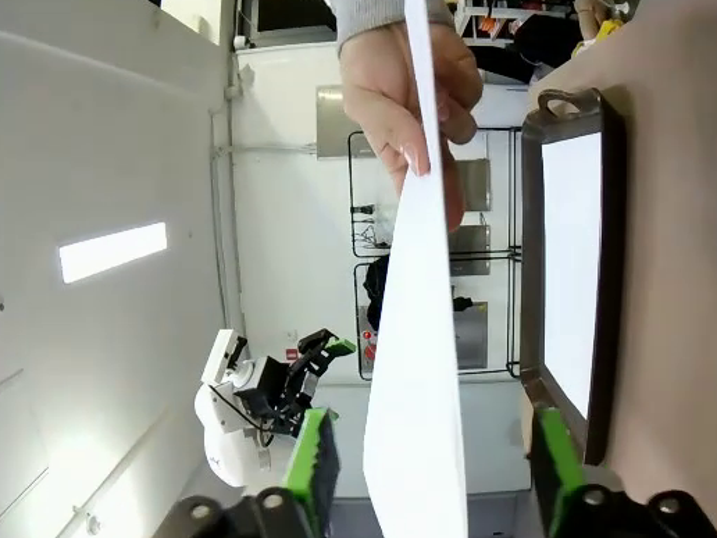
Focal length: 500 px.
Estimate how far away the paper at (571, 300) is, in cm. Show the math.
Physical span ≈ 29.9 cm
Opposite edges: (571, 139), (571, 401)
Span in the image = 401 - 139 = 262 px
Depth = focal length * physical span / span in the image = 500 * 29.9 / 262 = 57.1 cm
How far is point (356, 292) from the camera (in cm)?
441.9
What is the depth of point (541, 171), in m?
0.650
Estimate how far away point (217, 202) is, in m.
3.937
